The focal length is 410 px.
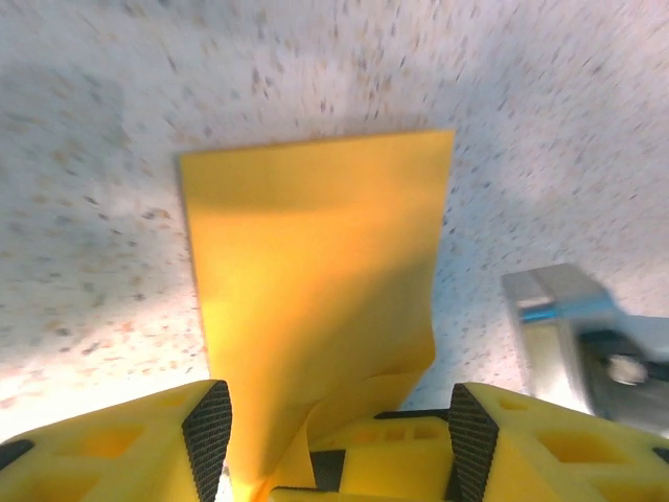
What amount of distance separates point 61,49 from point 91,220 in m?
0.038

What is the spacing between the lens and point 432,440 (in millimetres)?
146

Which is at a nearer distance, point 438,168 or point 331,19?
point 331,19

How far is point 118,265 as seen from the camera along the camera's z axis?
0.105 meters

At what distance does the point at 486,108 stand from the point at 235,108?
0.105 metres

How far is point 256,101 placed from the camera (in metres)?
0.113

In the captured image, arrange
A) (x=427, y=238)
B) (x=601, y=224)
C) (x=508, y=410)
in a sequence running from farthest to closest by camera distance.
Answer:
(x=601, y=224), (x=427, y=238), (x=508, y=410)

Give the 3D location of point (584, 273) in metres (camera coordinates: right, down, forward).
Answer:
(0.073, 0.007, 0.117)

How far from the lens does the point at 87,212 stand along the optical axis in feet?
0.321

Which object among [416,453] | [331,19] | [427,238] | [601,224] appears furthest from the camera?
[601,224]

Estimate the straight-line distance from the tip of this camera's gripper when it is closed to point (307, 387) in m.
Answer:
0.060

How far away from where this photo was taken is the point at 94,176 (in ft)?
0.317

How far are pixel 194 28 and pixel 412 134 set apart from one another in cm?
7.9

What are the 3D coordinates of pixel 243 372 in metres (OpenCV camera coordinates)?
(-0.030, 0.040, 0.134)

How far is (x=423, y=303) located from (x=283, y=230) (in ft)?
0.252

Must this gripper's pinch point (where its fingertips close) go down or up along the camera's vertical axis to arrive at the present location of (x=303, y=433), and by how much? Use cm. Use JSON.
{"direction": "down", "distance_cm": 3.4}

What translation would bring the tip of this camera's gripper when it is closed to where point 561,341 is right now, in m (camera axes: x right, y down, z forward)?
(0.054, -0.012, 0.005)

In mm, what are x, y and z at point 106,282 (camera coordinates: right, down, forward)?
(-59, 8, 104)

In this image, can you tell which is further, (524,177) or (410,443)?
(524,177)

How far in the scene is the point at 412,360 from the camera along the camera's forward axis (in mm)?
176

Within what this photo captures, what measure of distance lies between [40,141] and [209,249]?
0.047 m

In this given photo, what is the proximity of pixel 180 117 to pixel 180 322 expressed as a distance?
0.186ft

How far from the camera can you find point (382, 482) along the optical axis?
0.145 meters

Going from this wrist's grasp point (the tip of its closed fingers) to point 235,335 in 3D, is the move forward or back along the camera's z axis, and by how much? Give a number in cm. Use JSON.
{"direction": "forward", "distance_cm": 3.5}

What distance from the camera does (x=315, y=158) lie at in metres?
0.128

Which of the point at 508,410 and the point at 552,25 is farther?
the point at 552,25

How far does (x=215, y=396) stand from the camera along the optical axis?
8.7 centimetres
